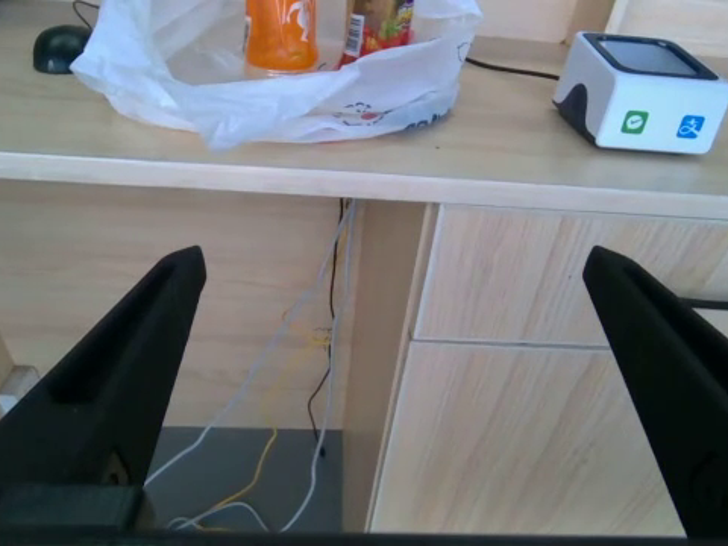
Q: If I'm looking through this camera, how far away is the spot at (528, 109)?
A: 0.467m
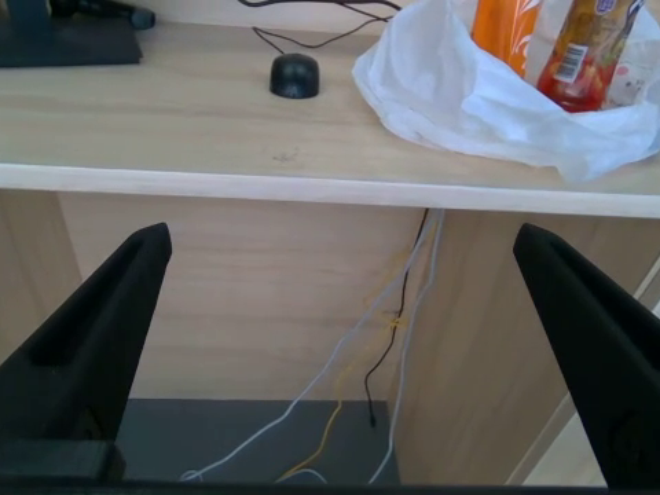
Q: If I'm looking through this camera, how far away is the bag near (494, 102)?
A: 0.293m
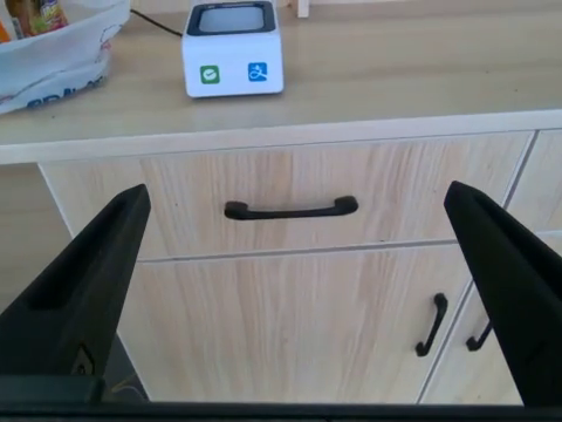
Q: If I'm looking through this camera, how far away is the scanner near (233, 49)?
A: 0.355m
